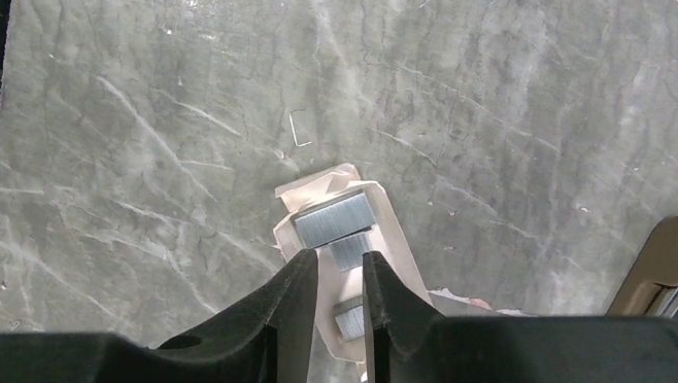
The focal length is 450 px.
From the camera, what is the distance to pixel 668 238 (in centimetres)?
15.7

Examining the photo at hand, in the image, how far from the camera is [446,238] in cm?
16.7

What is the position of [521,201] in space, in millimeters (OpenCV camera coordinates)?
(68, 4, 163)

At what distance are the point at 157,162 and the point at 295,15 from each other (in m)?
0.07

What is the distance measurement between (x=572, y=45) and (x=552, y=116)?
2.4 centimetres

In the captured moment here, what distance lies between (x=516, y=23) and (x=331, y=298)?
0.12 metres

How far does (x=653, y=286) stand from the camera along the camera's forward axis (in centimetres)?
16.0

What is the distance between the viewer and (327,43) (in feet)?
0.49

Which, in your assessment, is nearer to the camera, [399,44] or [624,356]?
[624,356]

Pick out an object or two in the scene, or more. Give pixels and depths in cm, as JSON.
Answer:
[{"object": "grey marble table", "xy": [530, 84], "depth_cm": 15.3}]

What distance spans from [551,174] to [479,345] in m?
0.15

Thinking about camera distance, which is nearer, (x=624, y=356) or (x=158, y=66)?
(x=624, y=356)

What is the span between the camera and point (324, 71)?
0.498 ft

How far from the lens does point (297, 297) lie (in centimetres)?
10.9

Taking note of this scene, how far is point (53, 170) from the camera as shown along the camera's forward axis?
6.31 inches

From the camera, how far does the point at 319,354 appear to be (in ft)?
0.59

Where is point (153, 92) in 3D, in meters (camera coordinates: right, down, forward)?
(-0.062, -0.033, 0.154)
